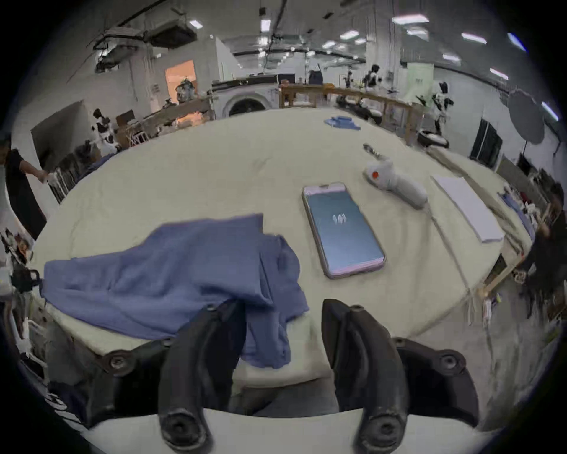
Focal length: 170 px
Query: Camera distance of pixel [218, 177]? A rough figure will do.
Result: 32cm.
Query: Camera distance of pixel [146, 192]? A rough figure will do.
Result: 31cm.
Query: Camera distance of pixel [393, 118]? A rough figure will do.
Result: 365cm.
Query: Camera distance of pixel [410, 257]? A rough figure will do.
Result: 17cm.
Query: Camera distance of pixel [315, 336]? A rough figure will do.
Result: 13cm.
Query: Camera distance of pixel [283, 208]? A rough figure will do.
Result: 24cm.
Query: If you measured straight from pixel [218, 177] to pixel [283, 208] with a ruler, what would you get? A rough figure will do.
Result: 17cm.
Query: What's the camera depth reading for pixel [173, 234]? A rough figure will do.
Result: 20cm.
